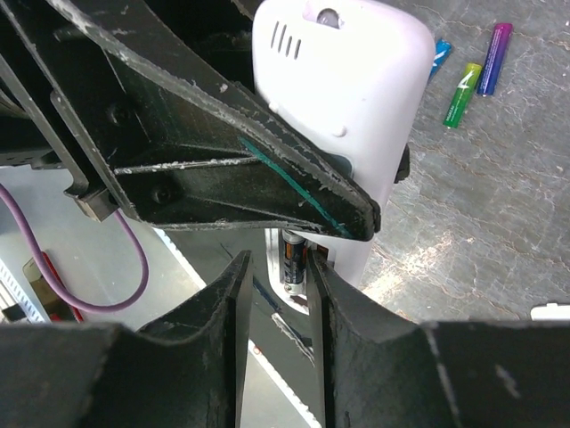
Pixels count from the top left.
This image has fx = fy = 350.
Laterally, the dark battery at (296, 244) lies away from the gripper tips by 7 mm right.
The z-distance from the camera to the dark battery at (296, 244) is 134 mm.
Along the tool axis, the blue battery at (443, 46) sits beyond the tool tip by 153 mm.
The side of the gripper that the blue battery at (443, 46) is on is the right.
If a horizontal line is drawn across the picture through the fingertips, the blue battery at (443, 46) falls above it.
